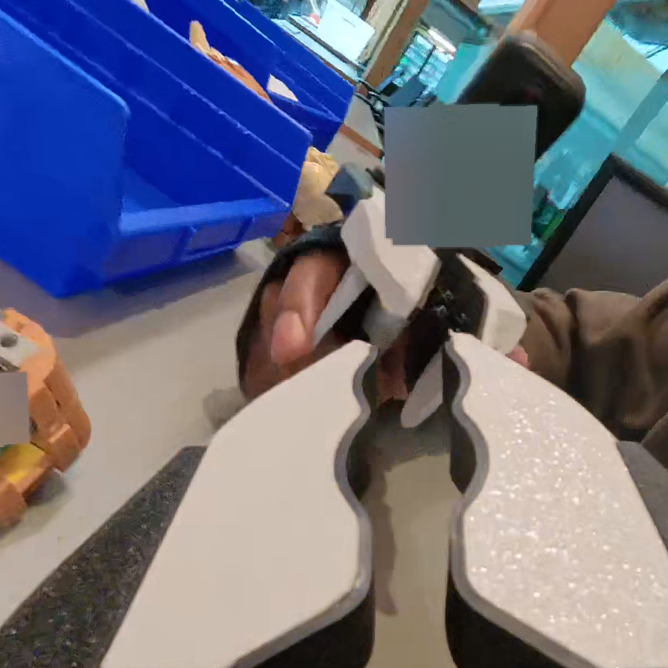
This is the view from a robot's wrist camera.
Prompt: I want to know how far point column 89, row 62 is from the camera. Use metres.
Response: About 0.484 metres.

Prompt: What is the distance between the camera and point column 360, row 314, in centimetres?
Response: About 25.1 centimetres.

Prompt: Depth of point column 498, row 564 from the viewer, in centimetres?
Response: About 7.0 centimetres.

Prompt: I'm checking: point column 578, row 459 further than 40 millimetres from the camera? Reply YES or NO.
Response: YES.

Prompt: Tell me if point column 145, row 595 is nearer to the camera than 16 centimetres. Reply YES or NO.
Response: YES.

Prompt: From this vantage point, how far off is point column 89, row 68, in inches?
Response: About 19.1 inches.

